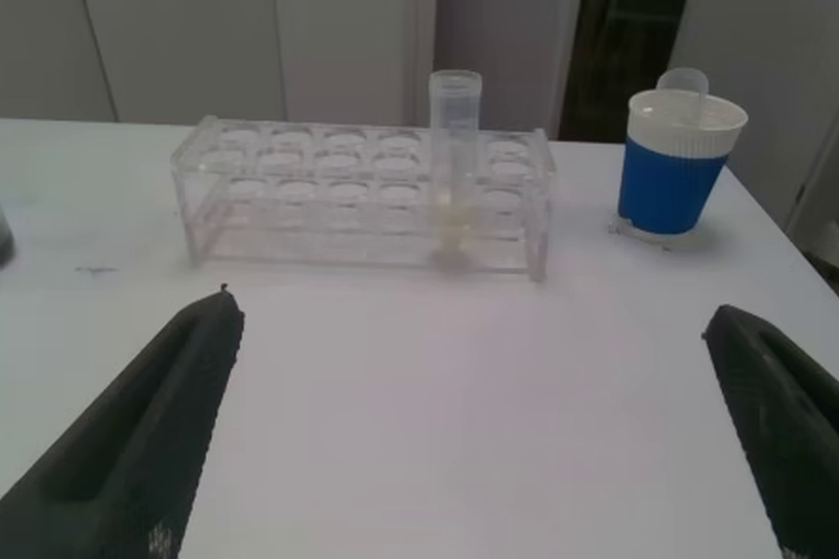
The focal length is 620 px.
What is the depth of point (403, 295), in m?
0.40
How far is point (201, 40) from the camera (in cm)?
128.9
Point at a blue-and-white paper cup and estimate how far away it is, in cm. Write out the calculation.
Pixel: (677, 148)
Opposite edges: (674, 235), (690, 91)
Size in the image = sqrt((690 - 674)^2 + (235 - 91)^2) = 145 px
Actual size: about 9.9 cm
Depth = focal length * actual size / size in the image = 620 * 9.9 / 145 = 42.3 cm
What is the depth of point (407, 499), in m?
0.28
